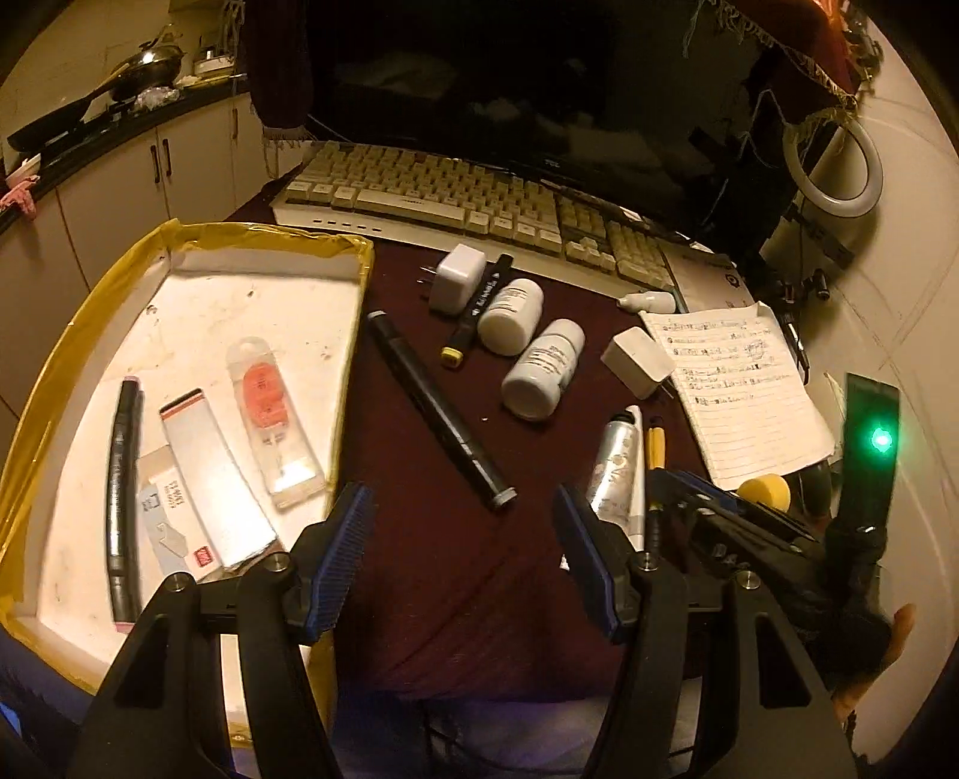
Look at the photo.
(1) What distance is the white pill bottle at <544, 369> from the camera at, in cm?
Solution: 20.3 cm
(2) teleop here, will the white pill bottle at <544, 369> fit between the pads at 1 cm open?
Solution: No
